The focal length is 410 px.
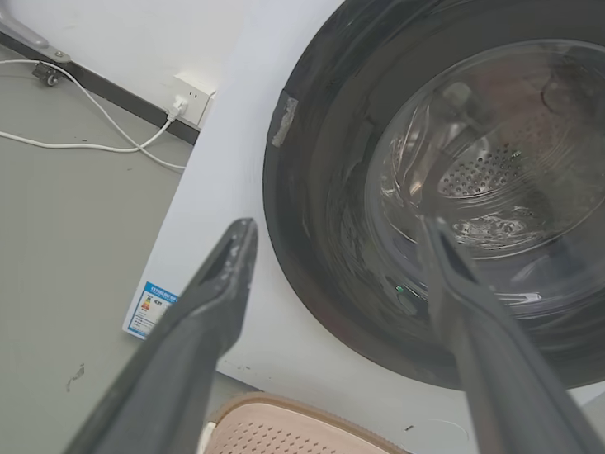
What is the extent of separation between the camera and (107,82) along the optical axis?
1137 mm

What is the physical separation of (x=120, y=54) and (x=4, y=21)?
0.290 metres

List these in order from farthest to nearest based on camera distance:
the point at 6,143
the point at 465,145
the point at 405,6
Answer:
1. the point at 6,143
2. the point at 465,145
3. the point at 405,6

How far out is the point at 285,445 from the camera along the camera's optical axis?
0.567m

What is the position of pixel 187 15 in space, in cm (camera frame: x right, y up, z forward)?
(-27.9, 51.4, 98.3)

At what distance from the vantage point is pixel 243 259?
8.9 centimetres

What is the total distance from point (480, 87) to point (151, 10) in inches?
35.95

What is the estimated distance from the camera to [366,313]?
1.602ft

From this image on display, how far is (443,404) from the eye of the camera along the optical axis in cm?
61.2

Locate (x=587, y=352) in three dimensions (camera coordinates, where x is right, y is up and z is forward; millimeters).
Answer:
(336, -151, 450)

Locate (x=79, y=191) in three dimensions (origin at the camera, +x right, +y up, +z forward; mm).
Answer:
(-454, 73, 871)

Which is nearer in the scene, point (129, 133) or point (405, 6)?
point (405, 6)

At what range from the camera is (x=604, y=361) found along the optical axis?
44.5cm

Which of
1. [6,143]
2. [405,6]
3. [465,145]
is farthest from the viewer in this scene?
[6,143]

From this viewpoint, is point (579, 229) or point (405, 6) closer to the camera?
point (405, 6)

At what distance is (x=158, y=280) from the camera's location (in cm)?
56.7

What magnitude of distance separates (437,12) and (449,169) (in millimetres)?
189

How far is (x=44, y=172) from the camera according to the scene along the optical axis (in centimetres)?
86.9

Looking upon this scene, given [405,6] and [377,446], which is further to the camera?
[377,446]

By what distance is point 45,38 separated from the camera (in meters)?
1.092

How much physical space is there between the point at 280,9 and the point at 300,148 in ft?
0.398

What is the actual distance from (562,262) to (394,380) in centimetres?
29.0

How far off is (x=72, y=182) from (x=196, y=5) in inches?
19.52
